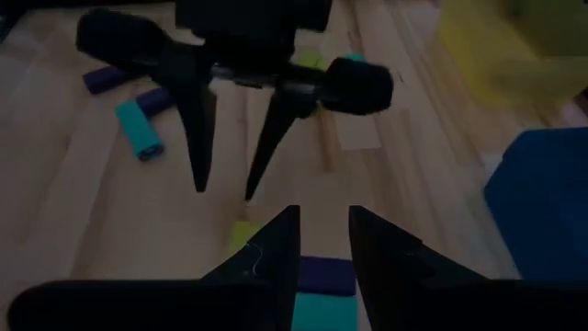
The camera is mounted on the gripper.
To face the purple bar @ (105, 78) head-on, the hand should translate 232 mm left and 31 mm up.
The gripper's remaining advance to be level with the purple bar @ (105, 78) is 260 mm.
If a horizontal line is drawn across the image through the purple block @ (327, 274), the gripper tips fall above it.
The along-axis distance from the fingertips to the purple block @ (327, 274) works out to 83 mm.
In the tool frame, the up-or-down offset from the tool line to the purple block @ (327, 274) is 96 mm down.
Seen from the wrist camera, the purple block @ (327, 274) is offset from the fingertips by 12 mm right.
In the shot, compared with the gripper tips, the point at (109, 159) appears higher.
